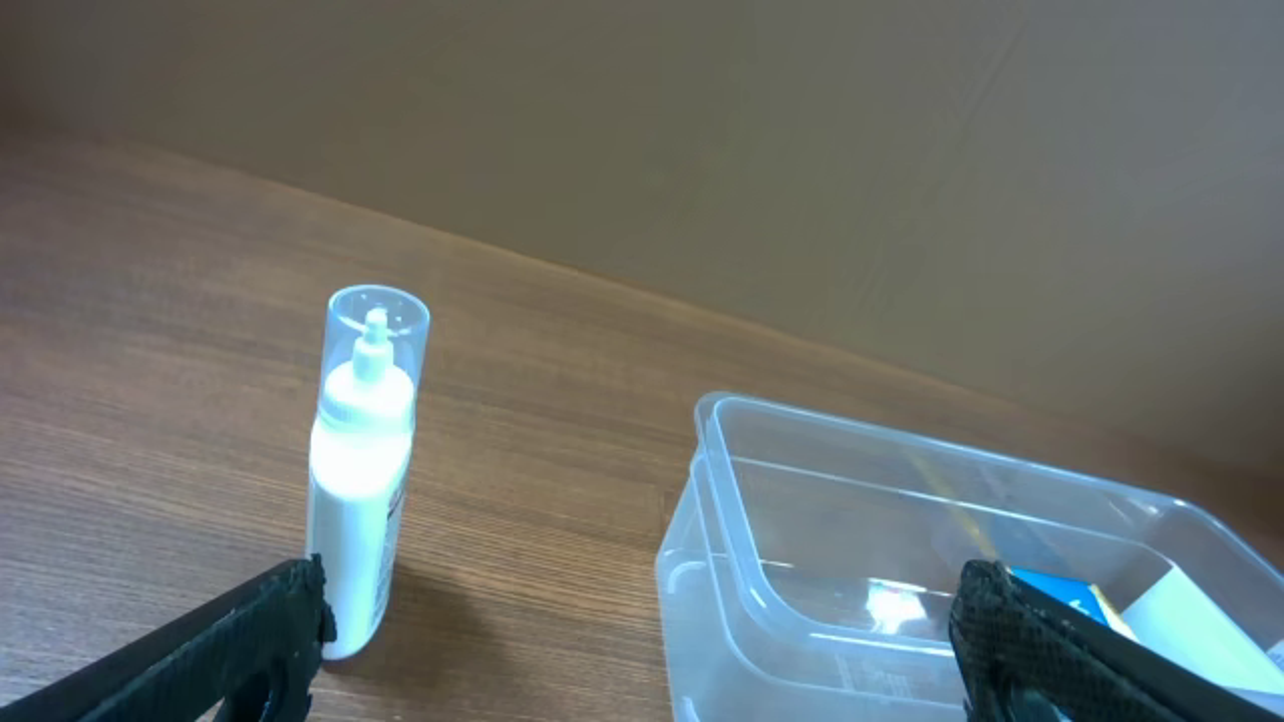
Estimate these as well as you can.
From the viewpoint of this photo, the bottle is 7.8 in away.
Measured across, the bottle comes to 1.1 in.
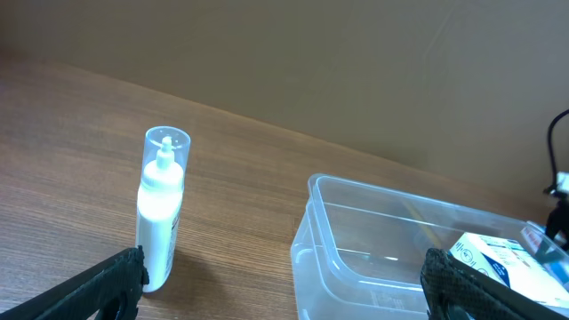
From the viewpoint of this photo, the container at (372, 226) is 13.6 in away.
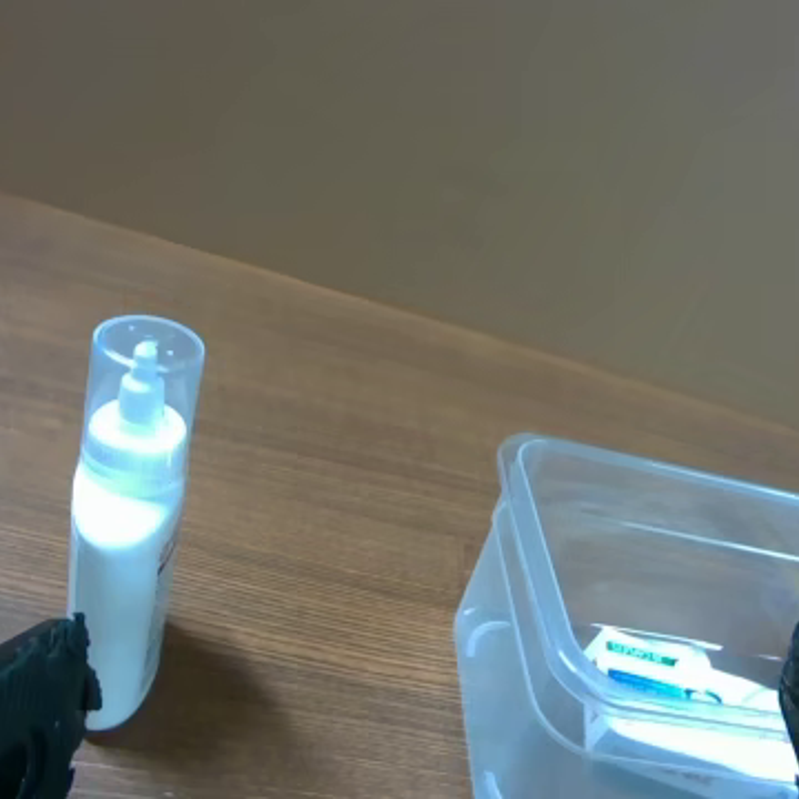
From the viewpoint of this photo, the bottle is 7.9 in away.
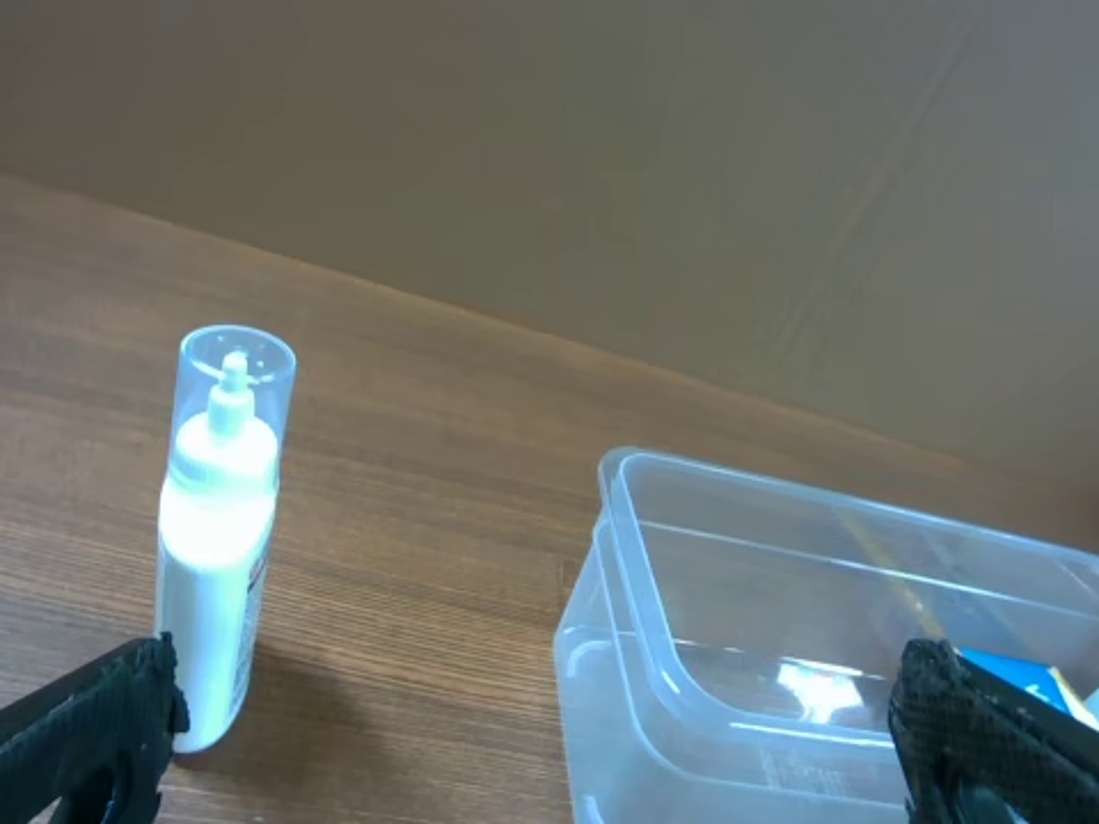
From the viewpoint of this photo, the bottle is 7.8 in away.
